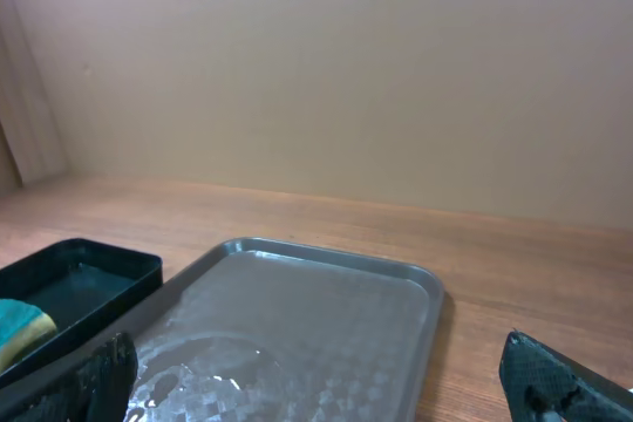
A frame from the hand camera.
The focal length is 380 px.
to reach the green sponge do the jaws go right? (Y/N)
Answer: N
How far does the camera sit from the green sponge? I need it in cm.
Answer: 36.7
